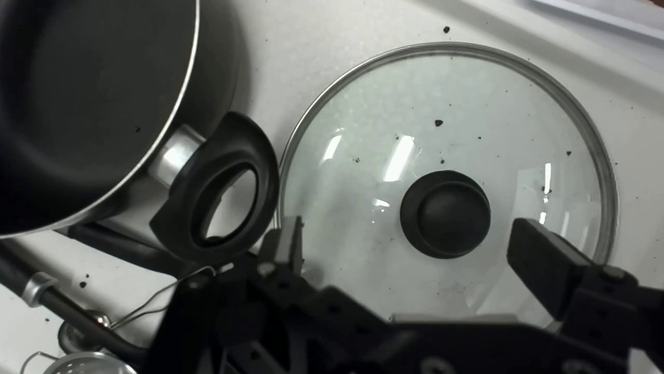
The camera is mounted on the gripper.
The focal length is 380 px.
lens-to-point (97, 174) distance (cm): 32.1
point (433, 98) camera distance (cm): 29.3
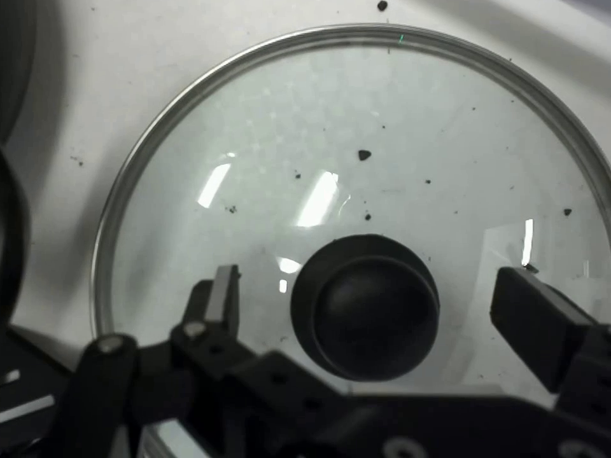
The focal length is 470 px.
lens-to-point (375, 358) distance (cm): 16.9
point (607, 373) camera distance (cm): 9.8
